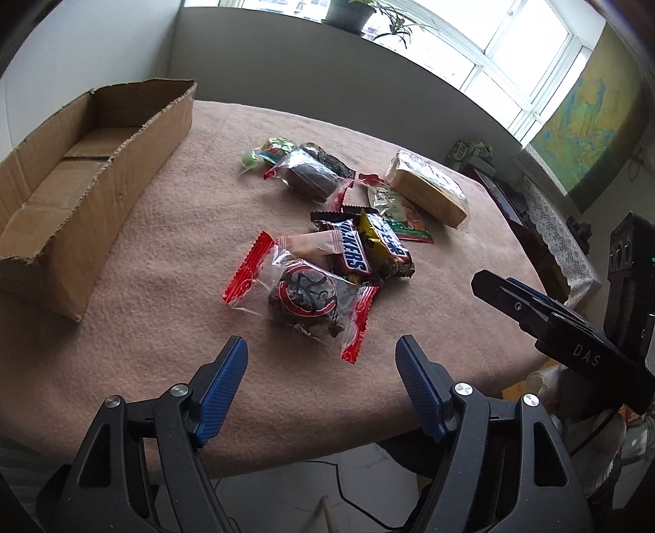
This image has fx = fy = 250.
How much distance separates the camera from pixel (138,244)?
~14.0 centimetres
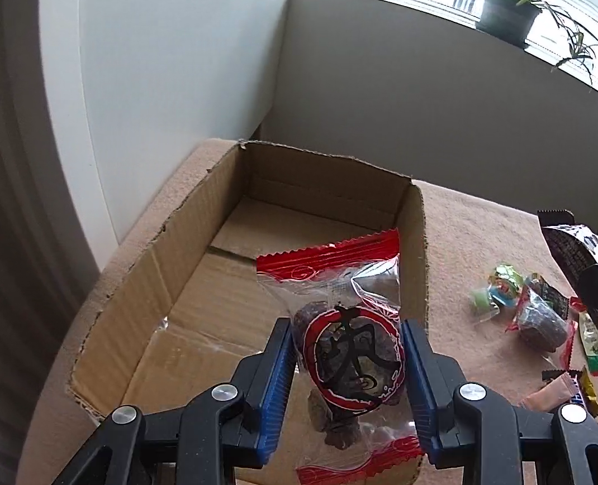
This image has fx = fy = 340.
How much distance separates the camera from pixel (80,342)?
~20.6 centimetres
